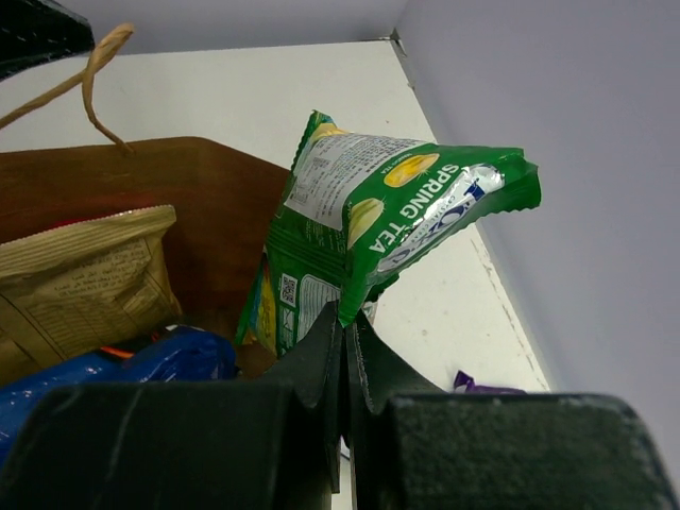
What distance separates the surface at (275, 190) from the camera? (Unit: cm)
27.5 cm
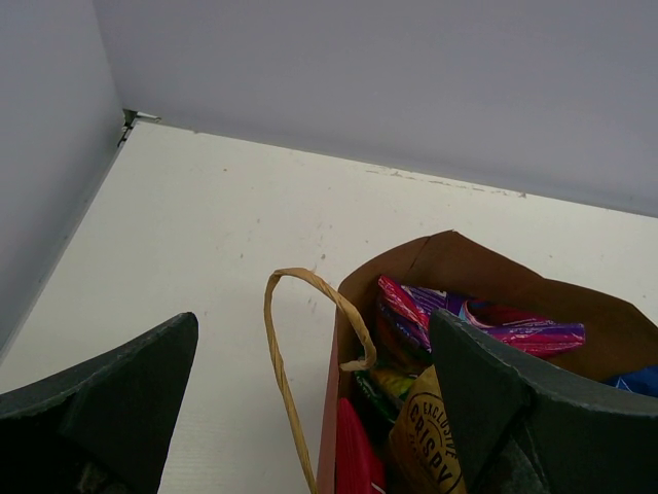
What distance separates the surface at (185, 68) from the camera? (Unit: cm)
58.3 cm
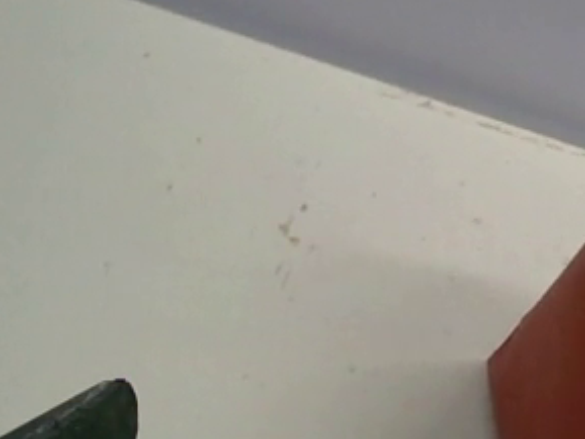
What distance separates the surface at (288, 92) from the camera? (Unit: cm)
74.8 cm
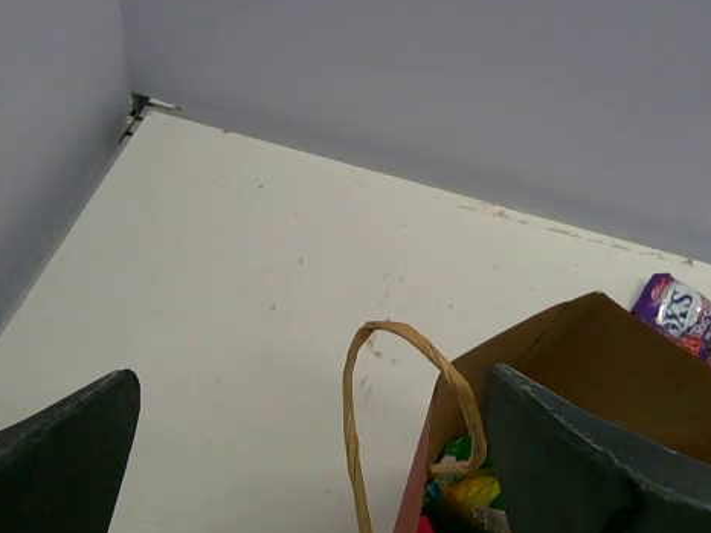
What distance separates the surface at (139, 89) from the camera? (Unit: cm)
69.7 cm
